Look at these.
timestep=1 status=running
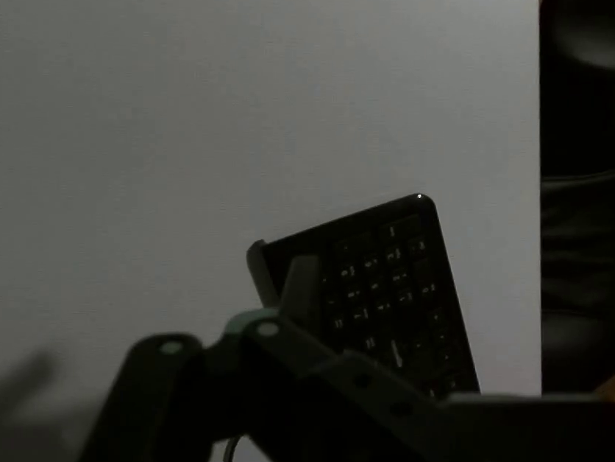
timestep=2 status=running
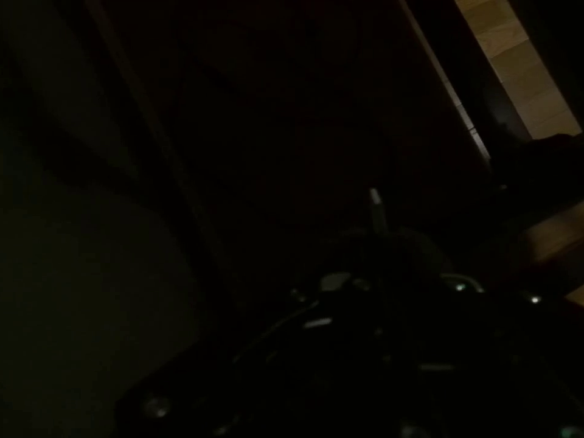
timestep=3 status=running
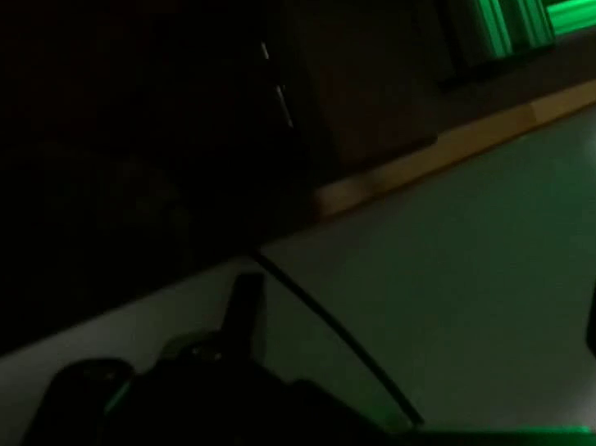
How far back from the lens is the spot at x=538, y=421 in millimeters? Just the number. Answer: 280
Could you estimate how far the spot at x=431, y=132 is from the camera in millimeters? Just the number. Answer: 264
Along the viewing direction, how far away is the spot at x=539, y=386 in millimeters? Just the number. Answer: 281
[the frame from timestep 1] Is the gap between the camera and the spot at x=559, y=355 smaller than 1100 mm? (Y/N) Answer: Y.
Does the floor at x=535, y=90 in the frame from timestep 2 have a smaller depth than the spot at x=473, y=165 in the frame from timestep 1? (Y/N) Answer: N.
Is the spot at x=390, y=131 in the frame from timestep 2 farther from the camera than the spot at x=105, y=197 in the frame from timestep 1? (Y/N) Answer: Y.
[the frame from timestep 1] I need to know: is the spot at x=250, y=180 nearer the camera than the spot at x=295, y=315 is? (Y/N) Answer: N.
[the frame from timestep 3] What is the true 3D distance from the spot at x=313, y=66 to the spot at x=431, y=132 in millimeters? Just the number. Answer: 60
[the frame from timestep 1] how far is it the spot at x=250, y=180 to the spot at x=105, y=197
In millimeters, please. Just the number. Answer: 105
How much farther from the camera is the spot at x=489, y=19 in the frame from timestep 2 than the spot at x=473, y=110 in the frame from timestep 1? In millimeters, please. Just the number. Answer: 600
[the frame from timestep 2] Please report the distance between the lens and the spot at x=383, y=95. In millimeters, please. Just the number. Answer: 965
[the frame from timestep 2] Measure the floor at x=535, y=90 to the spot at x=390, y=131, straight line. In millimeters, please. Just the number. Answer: 349
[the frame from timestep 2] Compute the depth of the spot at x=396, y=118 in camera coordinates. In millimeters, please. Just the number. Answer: 958
